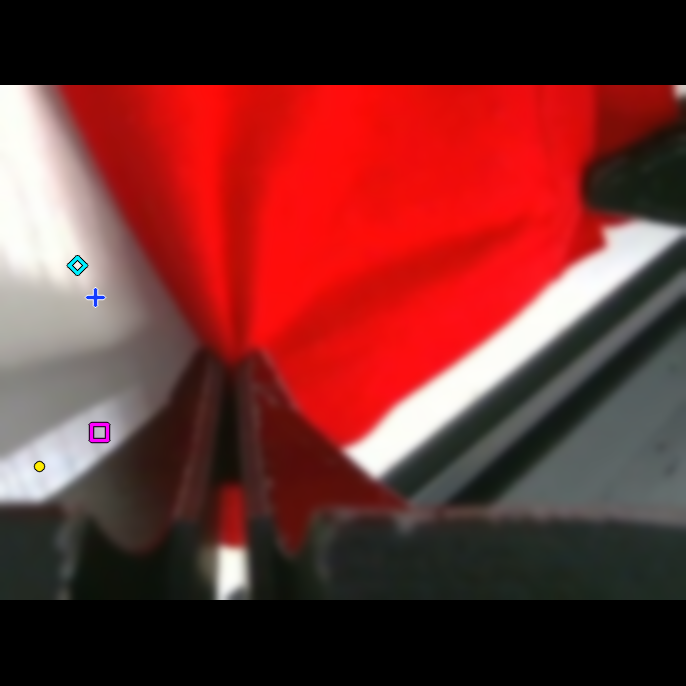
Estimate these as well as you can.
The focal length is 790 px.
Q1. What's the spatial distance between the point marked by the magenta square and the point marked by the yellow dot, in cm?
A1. 1.2 centimeters

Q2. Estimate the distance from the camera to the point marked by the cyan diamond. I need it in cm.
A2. 12.6 centimeters

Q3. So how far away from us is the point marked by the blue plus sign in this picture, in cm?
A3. 13.1 centimeters

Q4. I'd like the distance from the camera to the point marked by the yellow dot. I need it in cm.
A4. 13.2 centimeters

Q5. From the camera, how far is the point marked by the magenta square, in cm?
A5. 13.9 centimeters

